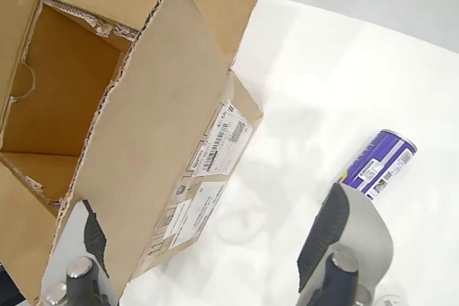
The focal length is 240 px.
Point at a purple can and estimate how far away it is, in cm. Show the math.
Location: (382, 160)
Endpoints: (362, 150), (391, 177)
Span in pixels = sqrt((391 - 362)^2 + (177 - 150)^2) = 40 px
True span ≈ 4.3 cm
Depth = focal length * true span / span in pixels = 240 * 4.3 / 40 = 25.8 cm
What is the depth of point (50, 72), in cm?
35.5
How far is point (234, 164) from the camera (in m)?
0.351
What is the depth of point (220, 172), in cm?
31.1
